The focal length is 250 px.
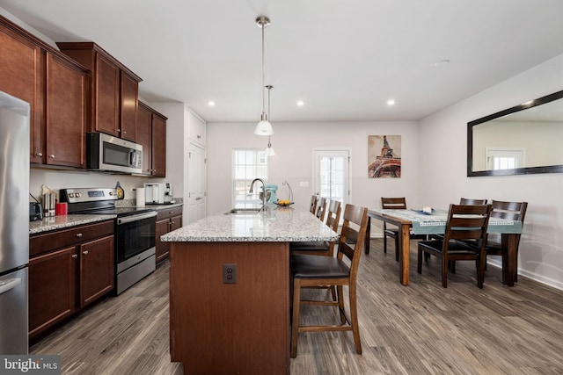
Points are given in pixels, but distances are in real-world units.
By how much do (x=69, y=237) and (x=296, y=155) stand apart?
4.24 metres

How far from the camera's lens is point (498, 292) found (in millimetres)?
2684

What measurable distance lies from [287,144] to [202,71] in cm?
270

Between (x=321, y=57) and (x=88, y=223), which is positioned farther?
(x=321, y=57)

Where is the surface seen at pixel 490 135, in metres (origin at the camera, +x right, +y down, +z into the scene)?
(2.99, -0.74, 3.64)

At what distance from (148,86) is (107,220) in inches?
85.9

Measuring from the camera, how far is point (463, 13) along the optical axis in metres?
2.10

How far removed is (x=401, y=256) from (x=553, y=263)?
1711 millimetres

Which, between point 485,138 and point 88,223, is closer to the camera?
point 88,223

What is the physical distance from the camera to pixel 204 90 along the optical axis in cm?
379

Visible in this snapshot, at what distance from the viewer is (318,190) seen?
5594mm

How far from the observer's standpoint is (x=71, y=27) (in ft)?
7.57

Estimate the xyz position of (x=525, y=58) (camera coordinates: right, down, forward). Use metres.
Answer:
(2.71, -1.44, 2.83)

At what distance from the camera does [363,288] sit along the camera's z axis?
2.78 metres

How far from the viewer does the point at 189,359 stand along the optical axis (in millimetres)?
1388

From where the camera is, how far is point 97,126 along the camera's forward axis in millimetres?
2566

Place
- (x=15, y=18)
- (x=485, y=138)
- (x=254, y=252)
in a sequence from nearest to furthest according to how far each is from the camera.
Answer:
(x=254, y=252), (x=15, y=18), (x=485, y=138)

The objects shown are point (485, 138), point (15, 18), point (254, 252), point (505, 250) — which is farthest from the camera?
point (485, 138)

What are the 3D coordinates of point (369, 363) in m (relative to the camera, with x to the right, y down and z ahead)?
(0.55, 1.10, 1.60)

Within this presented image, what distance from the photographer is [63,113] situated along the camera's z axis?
227 cm

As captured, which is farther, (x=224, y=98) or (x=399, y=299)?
(x=224, y=98)

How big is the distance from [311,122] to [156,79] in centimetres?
320

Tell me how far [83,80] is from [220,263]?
244 centimetres
